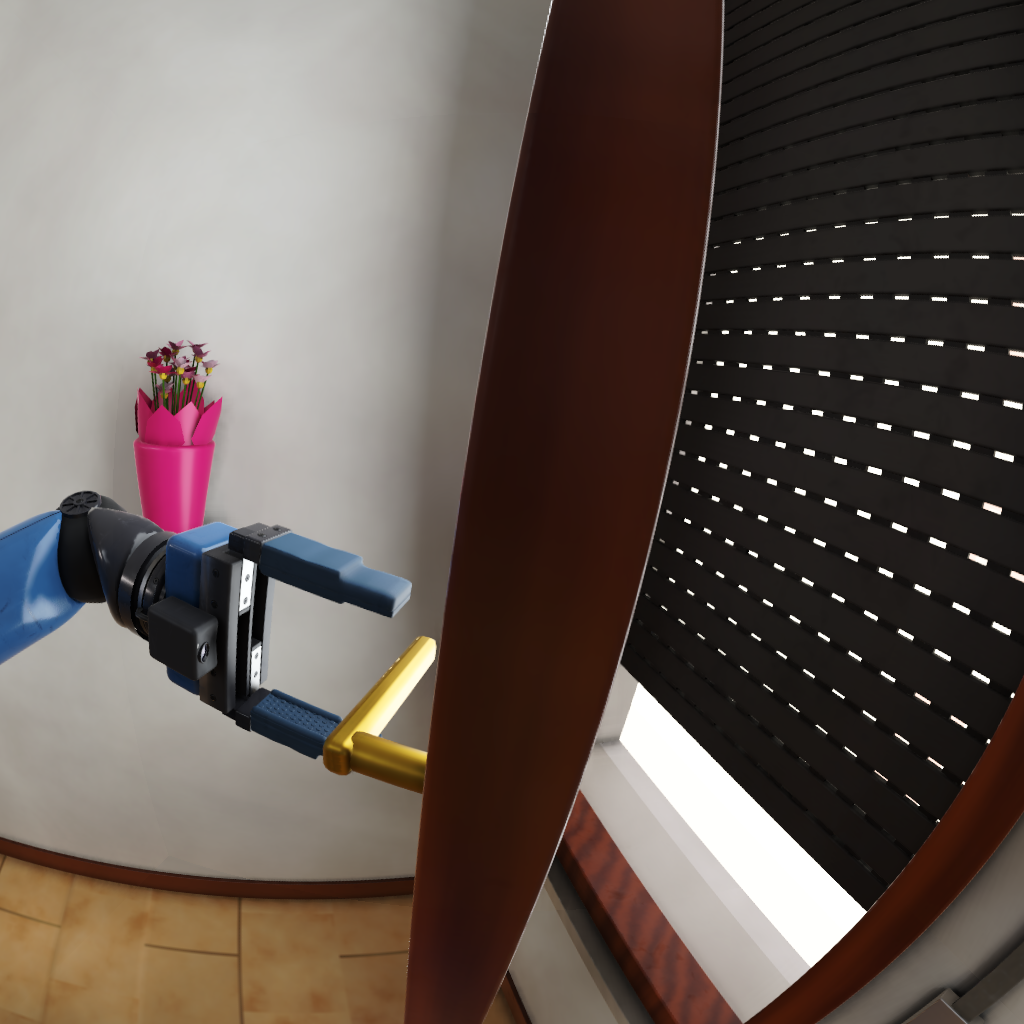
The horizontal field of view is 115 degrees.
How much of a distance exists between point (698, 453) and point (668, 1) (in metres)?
0.621

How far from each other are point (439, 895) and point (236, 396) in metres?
0.723

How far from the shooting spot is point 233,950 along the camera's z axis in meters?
0.765

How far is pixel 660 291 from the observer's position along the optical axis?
0.107 m

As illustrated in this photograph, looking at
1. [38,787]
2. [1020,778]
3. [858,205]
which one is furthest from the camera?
[38,787]

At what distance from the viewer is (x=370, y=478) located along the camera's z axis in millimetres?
784

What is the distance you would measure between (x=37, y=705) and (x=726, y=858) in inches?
407.81

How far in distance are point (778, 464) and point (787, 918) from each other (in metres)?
9.880

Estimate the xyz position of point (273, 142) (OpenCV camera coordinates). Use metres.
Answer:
(-0.365, -0.566, 0.574)

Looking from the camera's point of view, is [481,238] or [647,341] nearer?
[647,341]

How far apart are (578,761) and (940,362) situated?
0.468 meters

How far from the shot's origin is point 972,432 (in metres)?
0.306

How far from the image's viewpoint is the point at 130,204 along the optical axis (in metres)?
0.523

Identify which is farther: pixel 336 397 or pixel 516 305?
pixel 336 397

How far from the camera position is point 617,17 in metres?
0.090

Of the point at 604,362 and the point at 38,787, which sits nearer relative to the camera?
the point at 604,362

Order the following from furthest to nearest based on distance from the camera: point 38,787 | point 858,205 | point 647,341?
point 38,787 → point 858,205 → point 647,341

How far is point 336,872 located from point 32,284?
140.7 centimetres

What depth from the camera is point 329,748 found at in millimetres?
180

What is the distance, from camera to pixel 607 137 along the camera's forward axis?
0.100m

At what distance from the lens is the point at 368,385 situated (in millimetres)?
742

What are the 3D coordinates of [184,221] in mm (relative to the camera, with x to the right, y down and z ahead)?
(-494, -438, 567)

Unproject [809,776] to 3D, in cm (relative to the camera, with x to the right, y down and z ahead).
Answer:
(32.0, 28.4, 43.0)
